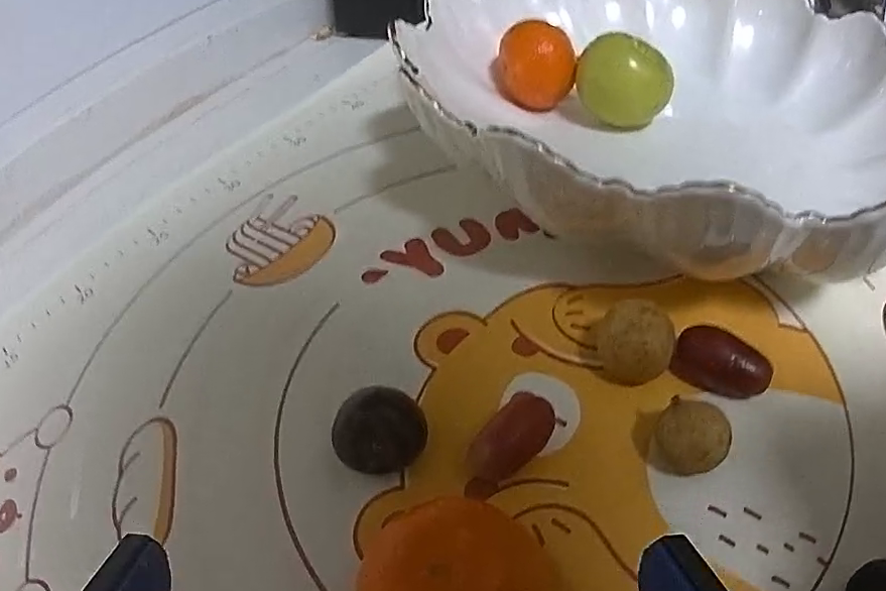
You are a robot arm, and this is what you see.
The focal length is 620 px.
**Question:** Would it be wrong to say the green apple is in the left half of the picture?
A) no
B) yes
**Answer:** B

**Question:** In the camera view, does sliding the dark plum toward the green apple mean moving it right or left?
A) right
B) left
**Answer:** A

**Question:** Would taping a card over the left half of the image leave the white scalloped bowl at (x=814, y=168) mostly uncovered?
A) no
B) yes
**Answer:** B

